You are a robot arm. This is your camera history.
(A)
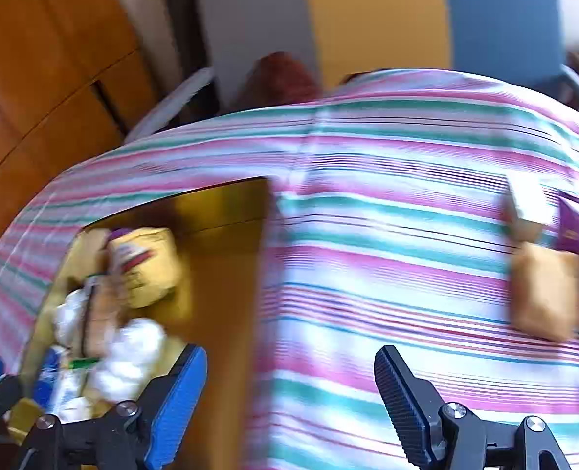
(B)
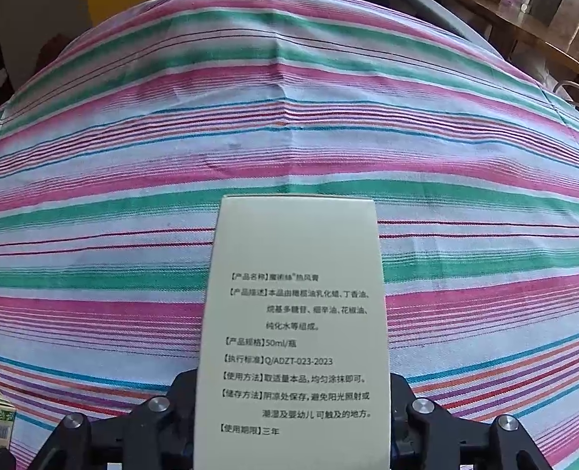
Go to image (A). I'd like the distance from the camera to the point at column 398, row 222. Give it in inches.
10.5 inches
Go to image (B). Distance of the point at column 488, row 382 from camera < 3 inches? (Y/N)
N
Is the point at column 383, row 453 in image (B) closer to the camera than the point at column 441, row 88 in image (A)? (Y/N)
Y
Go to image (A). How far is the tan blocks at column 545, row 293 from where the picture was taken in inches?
6.2 inches
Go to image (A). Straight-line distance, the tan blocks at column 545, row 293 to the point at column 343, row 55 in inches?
32.5 inches
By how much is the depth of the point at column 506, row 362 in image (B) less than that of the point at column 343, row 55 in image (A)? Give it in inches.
25.4 inches
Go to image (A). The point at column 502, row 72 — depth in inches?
23.2 inches
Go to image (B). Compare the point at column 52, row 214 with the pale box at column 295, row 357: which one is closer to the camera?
the pale box at column 295, row 357
